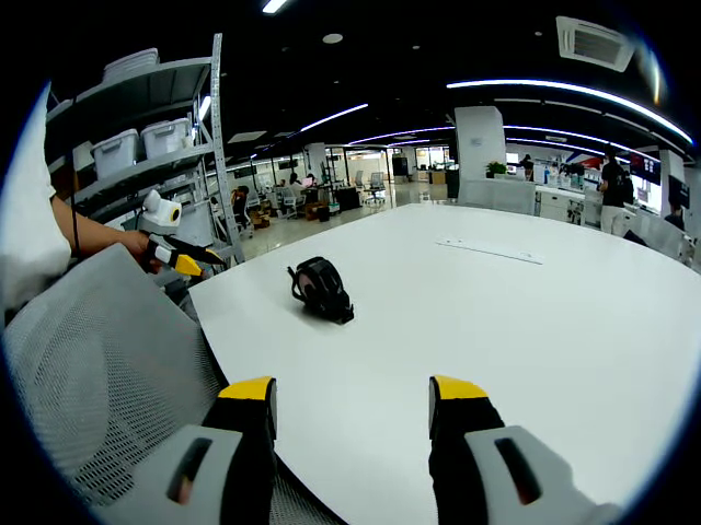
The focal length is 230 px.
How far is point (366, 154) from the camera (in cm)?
504.4
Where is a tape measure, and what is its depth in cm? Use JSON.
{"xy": [322, 289], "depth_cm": 33.4}
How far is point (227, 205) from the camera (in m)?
0.976
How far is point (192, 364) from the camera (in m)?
0.247
